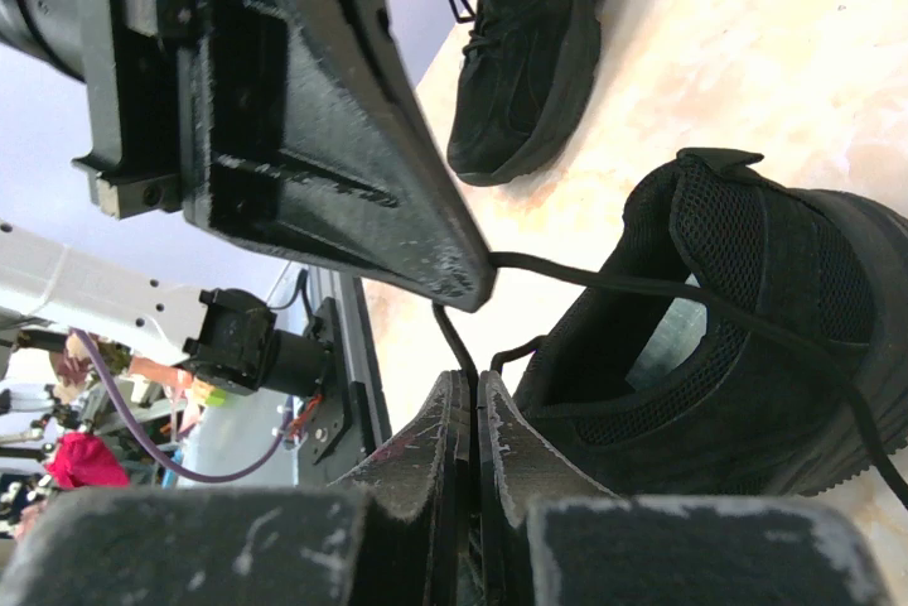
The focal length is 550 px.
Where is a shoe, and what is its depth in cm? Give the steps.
Location: (530, 51)
Endpoints: (459, 80), (586, 101)
Apparent size = √((586 − 459)² + (101 − 80)²) = 129 px
Physical size ≈ 9.2 cm
Distance from the camera = focal length × physical size / apparent size = 550 × 9.2 / 129 = 39.2 cm
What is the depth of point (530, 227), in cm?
39.7
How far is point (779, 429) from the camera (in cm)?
15.8
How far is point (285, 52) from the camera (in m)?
0.126
